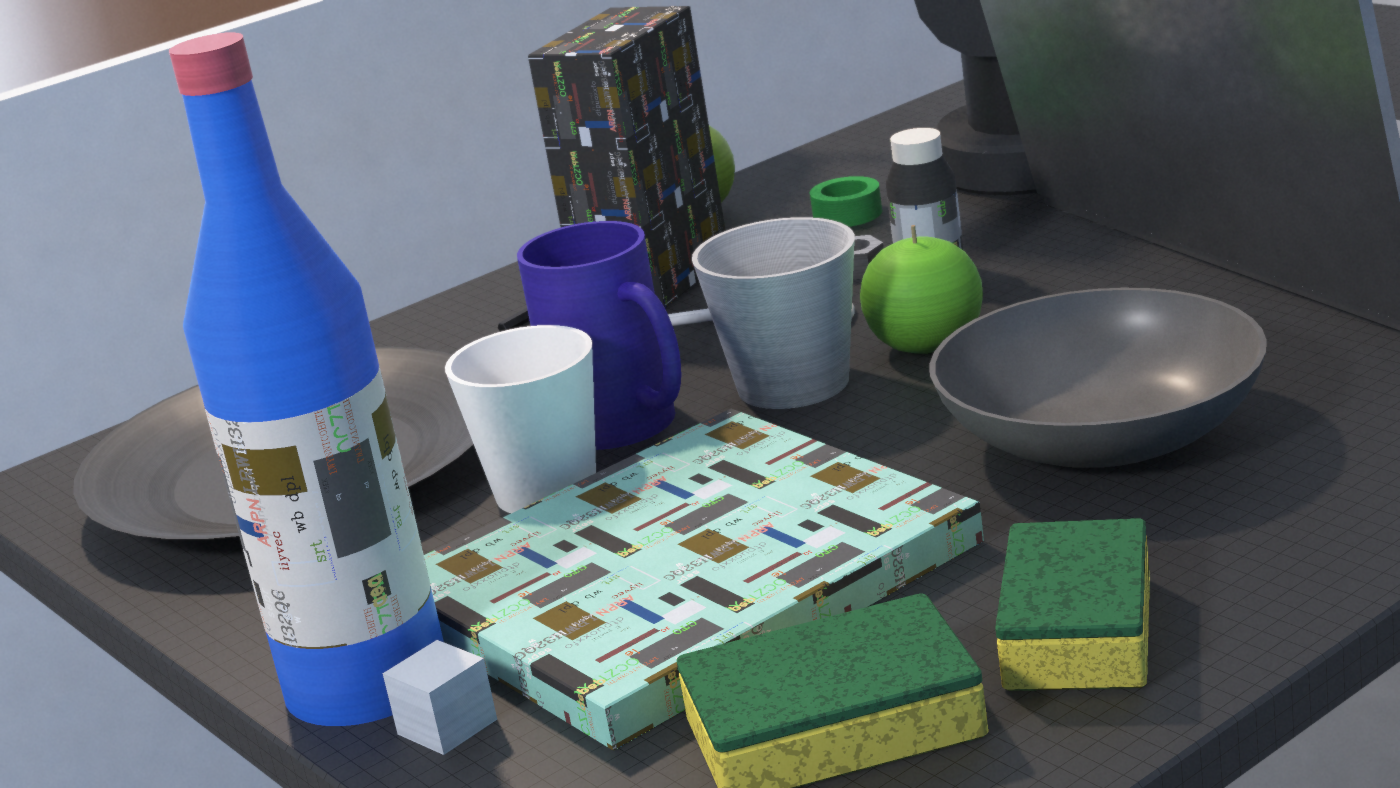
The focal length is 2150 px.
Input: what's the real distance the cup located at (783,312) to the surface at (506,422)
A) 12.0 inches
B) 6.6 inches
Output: B
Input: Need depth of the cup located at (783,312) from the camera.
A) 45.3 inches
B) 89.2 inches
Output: A
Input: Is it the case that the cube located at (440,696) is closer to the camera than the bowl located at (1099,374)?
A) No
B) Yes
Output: B
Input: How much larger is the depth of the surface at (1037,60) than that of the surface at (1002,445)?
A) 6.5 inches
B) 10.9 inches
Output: B
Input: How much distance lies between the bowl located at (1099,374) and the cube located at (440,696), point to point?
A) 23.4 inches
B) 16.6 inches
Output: B
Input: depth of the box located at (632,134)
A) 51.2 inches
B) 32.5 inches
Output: A
